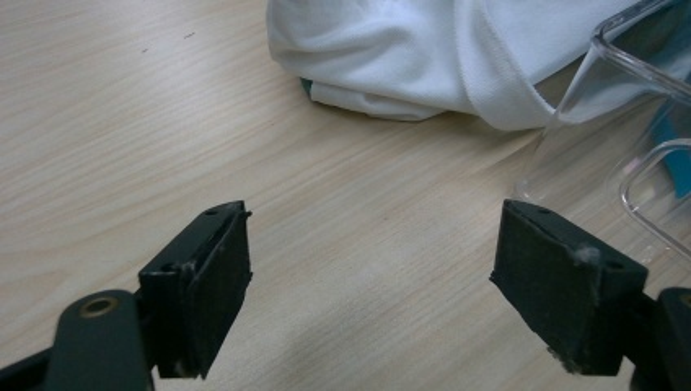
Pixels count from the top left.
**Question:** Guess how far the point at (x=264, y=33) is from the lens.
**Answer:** About 25.8 cm

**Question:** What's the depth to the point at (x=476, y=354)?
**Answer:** About 12.9 cm

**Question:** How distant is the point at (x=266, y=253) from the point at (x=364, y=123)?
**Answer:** About 9.1 cm

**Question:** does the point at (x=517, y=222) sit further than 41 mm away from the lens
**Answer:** Yes

